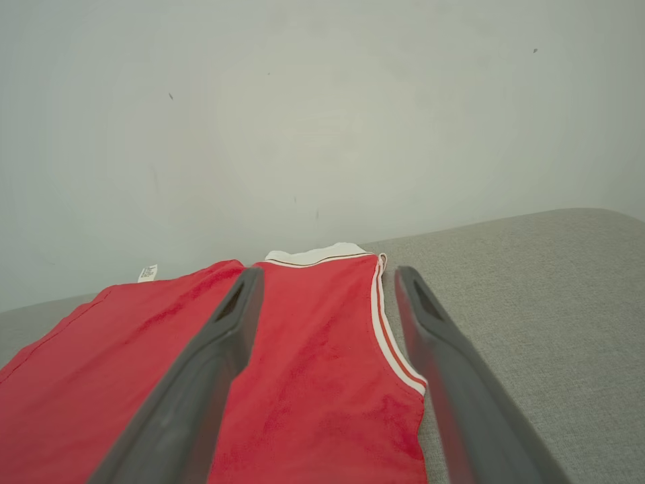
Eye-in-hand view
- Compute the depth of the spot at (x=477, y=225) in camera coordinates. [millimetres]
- 436 mm
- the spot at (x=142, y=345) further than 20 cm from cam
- yes
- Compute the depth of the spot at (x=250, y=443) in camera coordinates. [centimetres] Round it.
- 21 cm
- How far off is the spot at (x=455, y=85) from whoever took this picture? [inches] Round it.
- 19 in
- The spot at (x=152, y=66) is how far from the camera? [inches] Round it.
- 20 in
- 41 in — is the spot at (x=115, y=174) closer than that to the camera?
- yes
